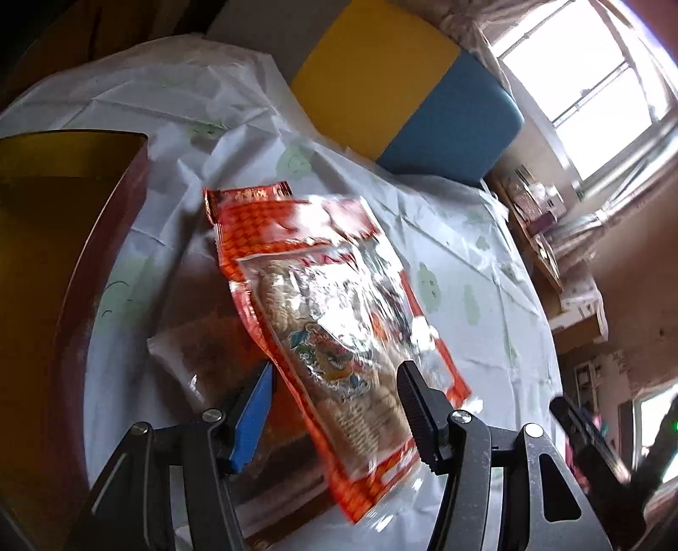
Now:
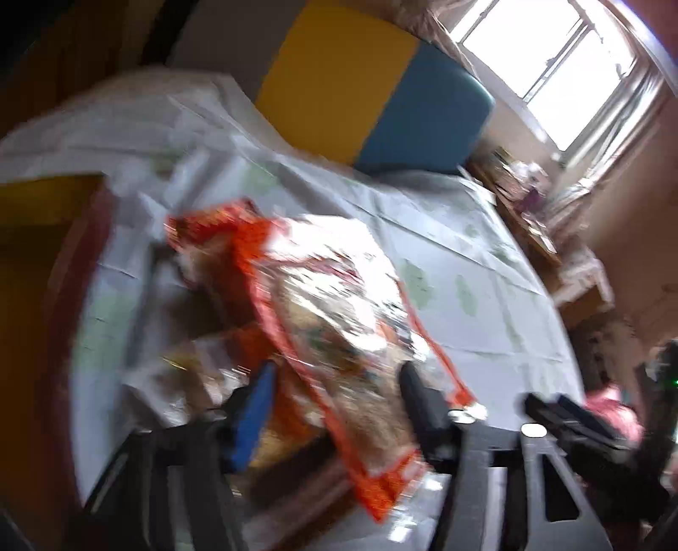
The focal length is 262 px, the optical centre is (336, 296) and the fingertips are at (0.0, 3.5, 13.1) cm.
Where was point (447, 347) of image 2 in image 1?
[449, 353]
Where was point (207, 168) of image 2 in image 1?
[244, 144]
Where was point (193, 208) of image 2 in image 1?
[229, 183]
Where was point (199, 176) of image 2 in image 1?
[236, 152]
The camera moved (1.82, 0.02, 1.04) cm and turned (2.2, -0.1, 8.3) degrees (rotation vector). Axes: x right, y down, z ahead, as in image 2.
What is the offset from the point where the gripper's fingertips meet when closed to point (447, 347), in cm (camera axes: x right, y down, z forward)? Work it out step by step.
Same point in image 1: (449, 353)
Lens distortion: too large to triangulate
Estimated depth ≈ 26.5 cm
Right of the camera ≈ 12.2 cm
Down from the camera ≈ 5.7 cm
From the fingertips = (right, down, depth) - fingertips = (12.2, 5.7, 26.5) - (0.0, 3.5, 13.1) = (12.2, 2.2, 13.4) cm
Between the fingers? no
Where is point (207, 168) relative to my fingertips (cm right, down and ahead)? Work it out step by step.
Same point in image 1: (244, 144)
Lens distortion: too large to triangulate
Estimated depth ≈ 22.0 cm
Right of the camera ≈ -13.1 cm
Down from the camera ≈ -13.1 cm
From the fingertips = (right, down, depth) - fingertips = (-13.1, -13.1, 22.0) - (0.0, 3.5, 13.1) = (-13.1, -16.6, 8.9) cm
Between the fingers? no
